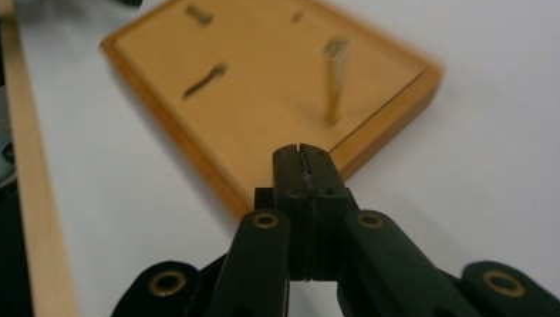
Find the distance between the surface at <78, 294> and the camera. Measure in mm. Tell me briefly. The camera is separated from the surface at <78, 294> by 139 millimeters.
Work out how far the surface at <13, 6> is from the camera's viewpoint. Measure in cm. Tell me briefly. The z-distance from the camera to the surface at <13, 6> is 26.3 centimeters.
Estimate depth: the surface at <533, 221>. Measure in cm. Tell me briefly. Relative to the camera, the surface at <533, 221> sits at a depth of 13.1 centimeters.
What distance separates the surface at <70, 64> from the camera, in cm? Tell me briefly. From the viewpoint of this photo, the surface at <70, 64> is 21.7 centimeters away.
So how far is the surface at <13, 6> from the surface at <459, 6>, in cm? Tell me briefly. The distance from the surface at <13, 6> to the surface at <459, 6> is 35.7 centimeters.
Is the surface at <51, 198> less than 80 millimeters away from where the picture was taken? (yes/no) no
